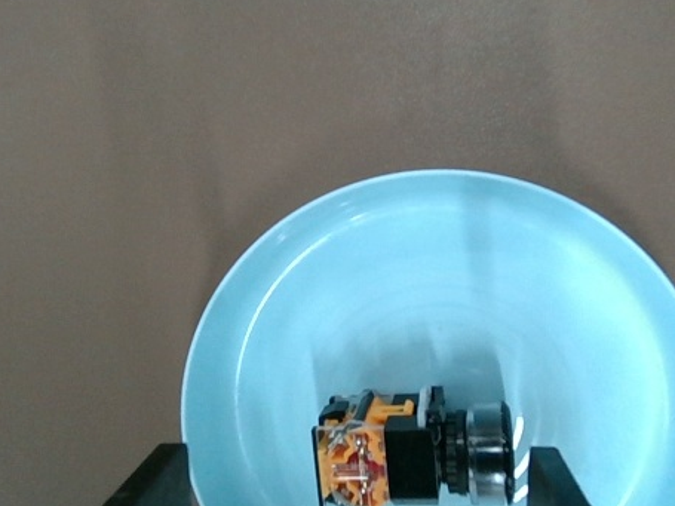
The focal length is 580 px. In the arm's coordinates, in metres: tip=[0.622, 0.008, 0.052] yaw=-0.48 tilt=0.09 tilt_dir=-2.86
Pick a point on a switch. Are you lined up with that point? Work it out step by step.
Switch: pixel (413, 450)
Going straight down, the gripper lands at: (369, 433)
Error right in the image ≈ 0.014 m
Error up in the image ≈ -0.004 m
Image right, in the arm's axes = (cos(yaw), sin(yaw)) = (cos(-0.48), sin(-0.48)) = (0.887, -0.462)
Image up, in the arm's axes = (-sin(yaw), cos(yaw)) = (0.462, 0.887)
Move = error right * image right + error up * image up = 0.014 * (0.887, -0.462) + (-0.004) * (0.462, 0.887) = (0.011, -0.010) m
New position = tip + move = (0.622, 0.008) + (0.011, -0.010) = (0.633, -0.002) m
Distance to move = sqrt(0.011^2 + (-0.010)^2) = 0.015 m
Lined up (within 0.02 m)? 0.015 < 0.02, so yes
